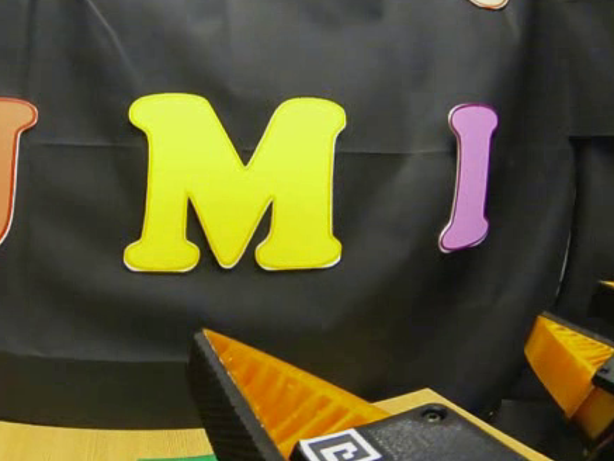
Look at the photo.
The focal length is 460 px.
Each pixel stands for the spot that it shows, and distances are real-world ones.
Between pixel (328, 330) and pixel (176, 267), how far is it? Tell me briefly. Around 25.0 centimetres, point to point.
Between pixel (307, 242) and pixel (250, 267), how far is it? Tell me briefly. Around 8.1 centimetres, point to point.
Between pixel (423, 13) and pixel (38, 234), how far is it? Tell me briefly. Around 67.4 centimetres, point to point.
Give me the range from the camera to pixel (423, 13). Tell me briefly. 64.2 centimetres, roughly.
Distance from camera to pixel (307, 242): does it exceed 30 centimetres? yes
